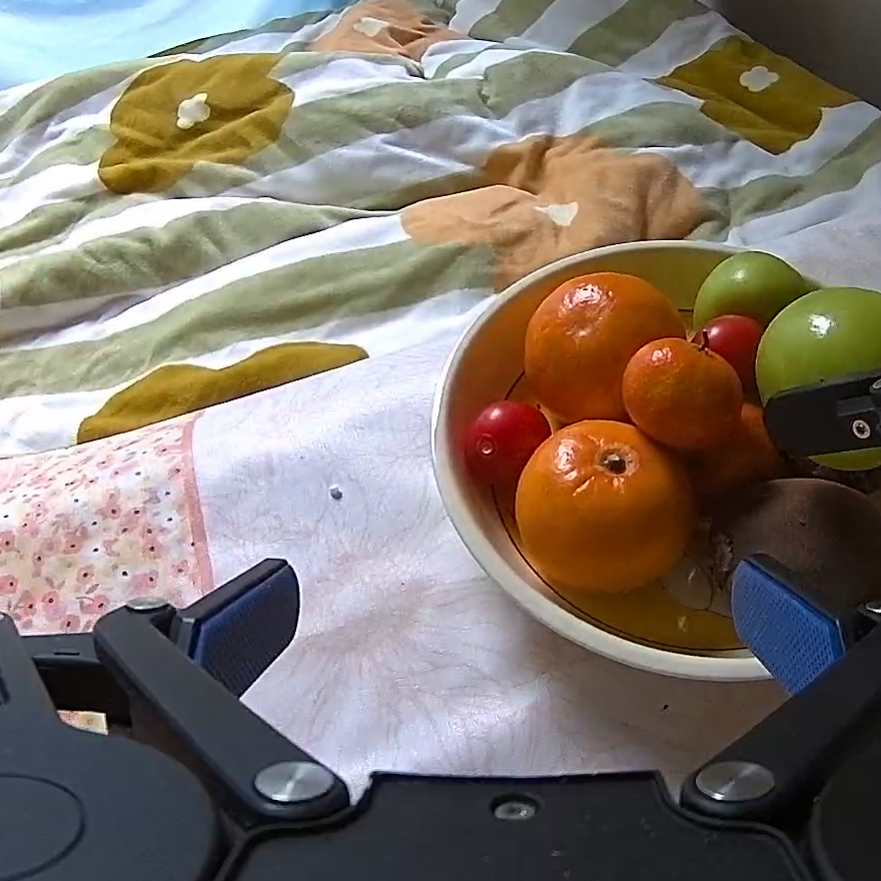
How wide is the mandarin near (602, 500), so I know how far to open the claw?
2 inches.
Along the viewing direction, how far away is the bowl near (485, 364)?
11 inches.
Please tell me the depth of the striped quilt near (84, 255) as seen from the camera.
26 inches.
